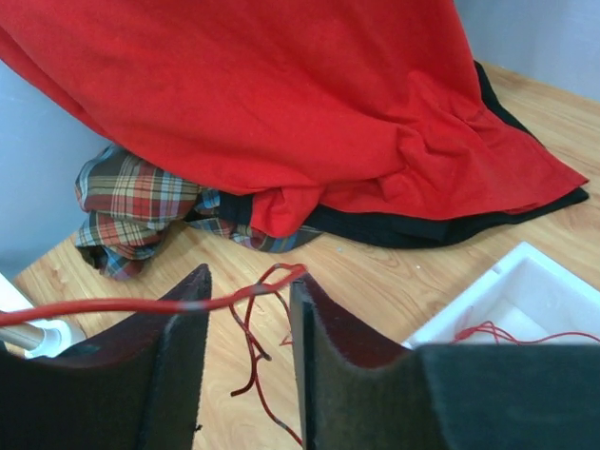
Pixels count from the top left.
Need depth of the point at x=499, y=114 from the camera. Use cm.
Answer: Maybe 49.9 centimeters.
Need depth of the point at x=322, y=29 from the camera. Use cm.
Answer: Maybe 40.6 centimeters.
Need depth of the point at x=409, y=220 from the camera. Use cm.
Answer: Maybe 42.6 centimeters.
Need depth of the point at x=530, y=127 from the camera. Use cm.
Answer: Maybe 50.1 centimeters.
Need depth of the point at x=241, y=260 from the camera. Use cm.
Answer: Maybe 46.6 centimeters.
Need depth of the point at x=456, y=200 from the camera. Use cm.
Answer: Maybe 41.9 centimeters.
